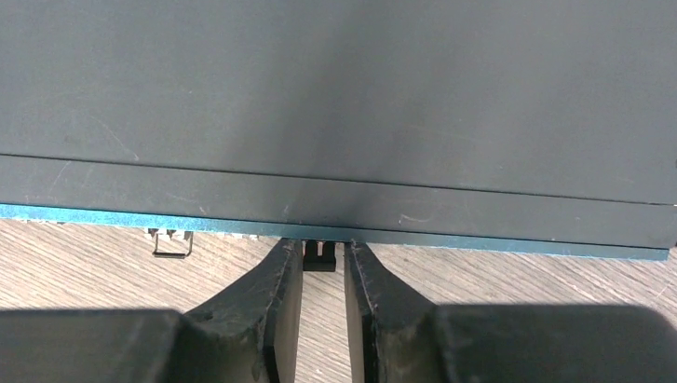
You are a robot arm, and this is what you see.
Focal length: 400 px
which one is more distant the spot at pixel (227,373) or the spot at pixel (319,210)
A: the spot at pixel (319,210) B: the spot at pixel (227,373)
A
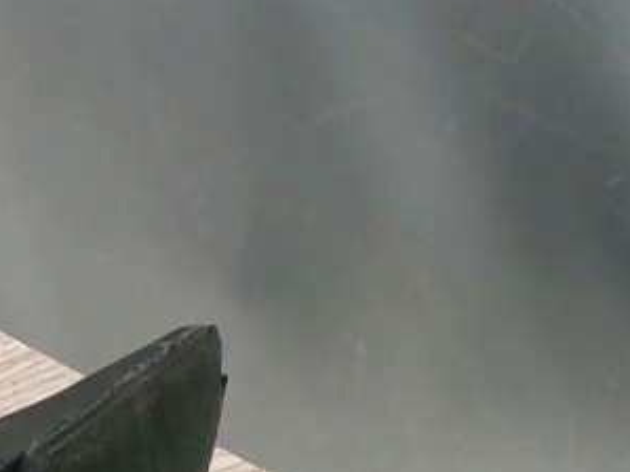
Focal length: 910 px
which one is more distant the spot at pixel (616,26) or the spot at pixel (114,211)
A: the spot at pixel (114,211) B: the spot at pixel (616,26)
A
